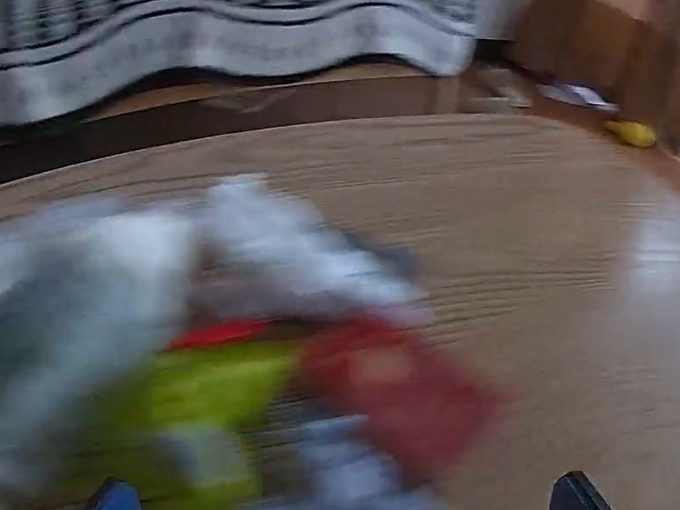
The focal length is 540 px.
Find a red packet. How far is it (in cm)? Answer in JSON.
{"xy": [422, 406], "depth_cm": 22.5}
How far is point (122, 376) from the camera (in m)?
0.205
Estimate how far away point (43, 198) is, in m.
0.343
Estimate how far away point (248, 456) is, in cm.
19.8
